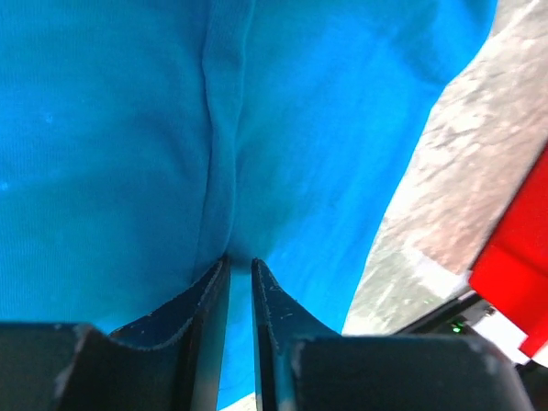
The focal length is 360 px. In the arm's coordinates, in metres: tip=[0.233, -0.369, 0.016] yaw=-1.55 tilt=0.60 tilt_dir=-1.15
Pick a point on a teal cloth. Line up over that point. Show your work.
Teal cloth: at (98, 138)
Going straight down, the gripper lands at: (235, 262)
Error right in the picture ≈ -0.040 m
Error up in the picture ≈ 0.065 m
Picture right, in the arm's axes = (cos(yaw), sin(yaw)) = (cos(-1.55), sin(-1.55)) = (0.021, -1.000)
Picture up, in the arm's axes = (-sin(yaw), cos(yaw)) = (1.000, 0.021)
Move = error right × picture right + error up × picture up = -0.040 × (0.021, -1.000) + 0.065 × (1.000, 0.021) = (0.064, 0.041) m
Target = tip + move = (0.233, -0.369) + (0.064, 0.041) = (0.297, -0.328) m
Length of the move = √(0.064² + 0.041²) = 0.076 m
Lined up before moving (within 0.02 m)? 0.076 ≥ 0.02, so no
